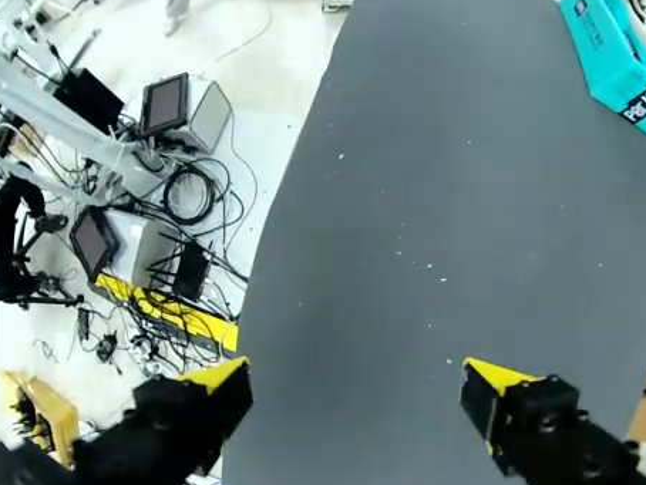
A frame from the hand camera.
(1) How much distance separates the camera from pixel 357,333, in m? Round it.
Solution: around 0.32 m
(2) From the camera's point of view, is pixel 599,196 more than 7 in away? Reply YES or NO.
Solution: YES
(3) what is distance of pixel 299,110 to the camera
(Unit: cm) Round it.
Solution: around 116 cm
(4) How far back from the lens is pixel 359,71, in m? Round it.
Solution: around 0.38 m
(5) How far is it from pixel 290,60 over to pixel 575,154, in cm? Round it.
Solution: around 128 cm
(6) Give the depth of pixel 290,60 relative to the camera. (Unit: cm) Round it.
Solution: around 123 cm
